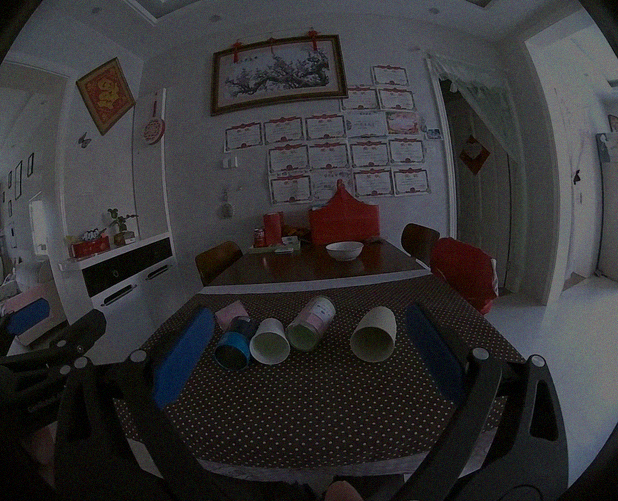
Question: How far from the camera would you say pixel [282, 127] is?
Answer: Around 149 cm.

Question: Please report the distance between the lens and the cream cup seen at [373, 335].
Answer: Around 43 cm.

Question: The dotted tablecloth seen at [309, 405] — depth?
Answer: Around 30 cm.

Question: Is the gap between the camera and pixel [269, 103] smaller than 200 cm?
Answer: Yes.

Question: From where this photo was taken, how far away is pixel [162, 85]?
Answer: Around 141 cm.

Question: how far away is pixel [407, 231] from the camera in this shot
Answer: Around 138 cm.

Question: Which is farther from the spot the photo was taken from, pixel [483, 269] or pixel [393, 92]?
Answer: Pixel [393, 92].

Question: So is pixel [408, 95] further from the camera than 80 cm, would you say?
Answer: Yes.

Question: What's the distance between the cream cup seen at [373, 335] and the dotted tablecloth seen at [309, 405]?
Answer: Around 19 cm.

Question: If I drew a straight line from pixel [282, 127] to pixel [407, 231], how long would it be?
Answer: Around 106 cm.

